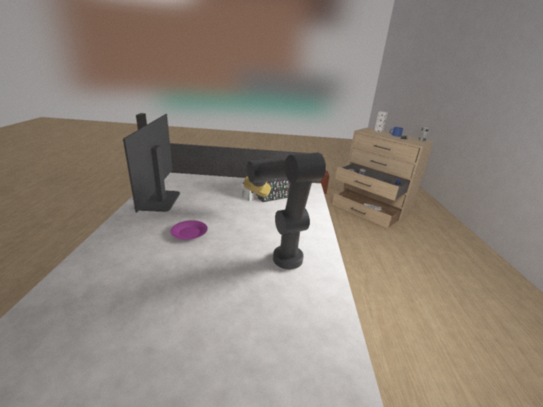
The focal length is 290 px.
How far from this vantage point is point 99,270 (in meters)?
0.999

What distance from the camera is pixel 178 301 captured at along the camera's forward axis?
89.8 centimetres

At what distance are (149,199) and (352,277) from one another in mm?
1481

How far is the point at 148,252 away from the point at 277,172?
57.7 centimetres

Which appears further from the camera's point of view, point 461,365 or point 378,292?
point 378,292

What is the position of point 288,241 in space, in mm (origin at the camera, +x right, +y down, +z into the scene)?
(61, 133, 1033)

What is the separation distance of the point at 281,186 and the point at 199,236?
54.2cm

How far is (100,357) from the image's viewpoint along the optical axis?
724mm

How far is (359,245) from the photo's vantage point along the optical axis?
2.491 m

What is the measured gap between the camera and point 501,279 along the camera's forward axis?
2.205 metres

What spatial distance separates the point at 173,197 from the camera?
1500mm

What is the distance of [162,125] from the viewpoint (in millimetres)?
1464

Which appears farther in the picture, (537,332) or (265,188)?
(537,332)

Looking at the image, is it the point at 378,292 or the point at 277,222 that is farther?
the point at 378,292

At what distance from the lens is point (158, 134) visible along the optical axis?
1.414m

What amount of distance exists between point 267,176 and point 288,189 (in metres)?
0.507

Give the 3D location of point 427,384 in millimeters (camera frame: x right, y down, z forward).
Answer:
(772, 897, 1449)
